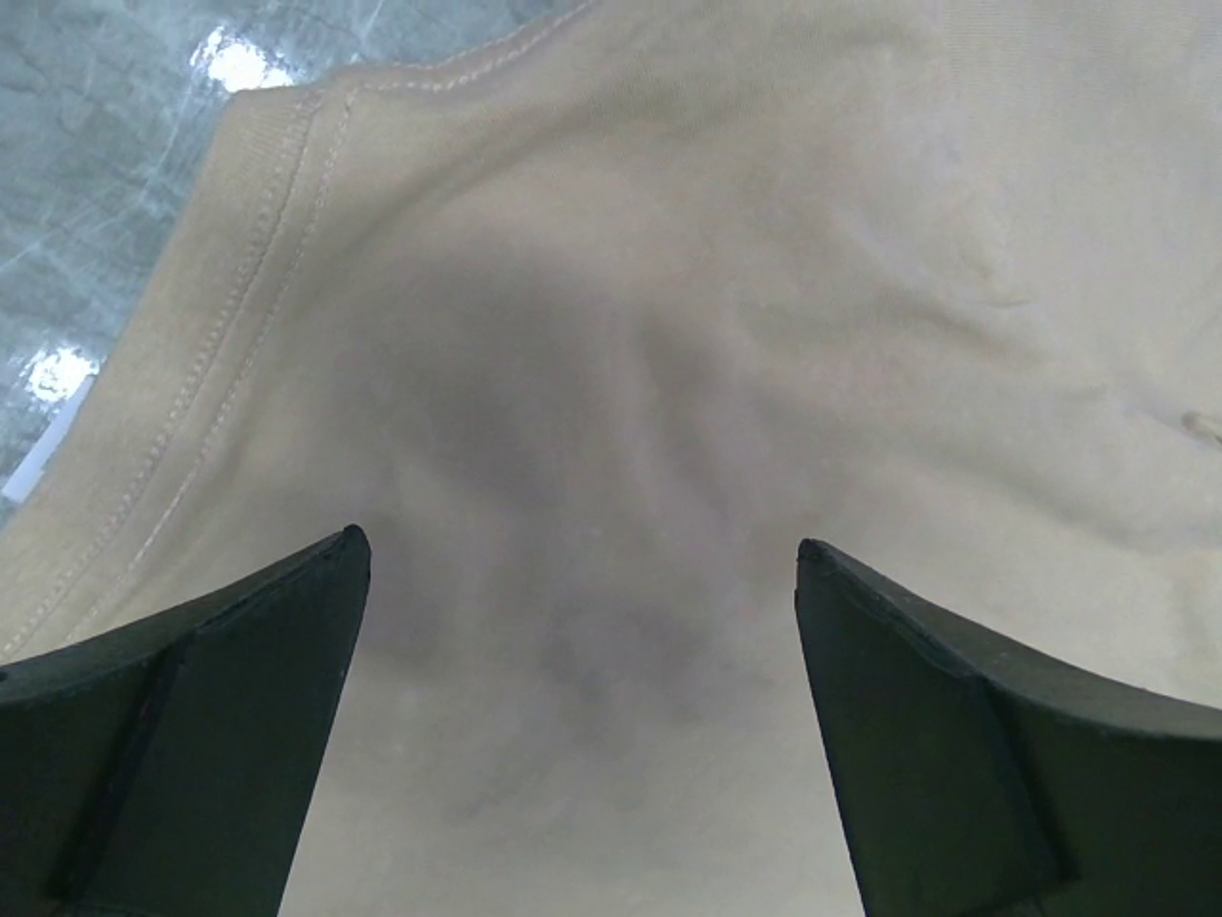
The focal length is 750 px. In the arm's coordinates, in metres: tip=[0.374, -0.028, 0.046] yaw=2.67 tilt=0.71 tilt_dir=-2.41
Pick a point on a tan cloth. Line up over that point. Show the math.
Tan cloth: pixel (625, 300)
Spot straight below the gripper: (542, 504)
Error right in the image ≈ 0.020 m
Error up in the image ≈ 0.048 m
Image right, in the arm's axes = (cos(yaw), sin(yaw)) = (cos(2.67), sin(2.67)) = (-0.891, 0.454)
Image up, in the arm's axes = (-sin(yaw), cos(yaw)) = (-0.454, -0.891)
Move = error right × image right + error up × image up = 0.020 × (-0.891, 0.454) + 0.048 × (-0.454, -0.891) = (-0.040, -0.034) m
Target = tip + move = (0.374, -0.028) + (-0.040, -0.034) = (0.334, -0.062) m
Distance to move = √((-0.040)² + (-0.034)²) = 0.052 m
Lined up before the move (within 0.02 m)? 0.052 ≥ 0.02, so no
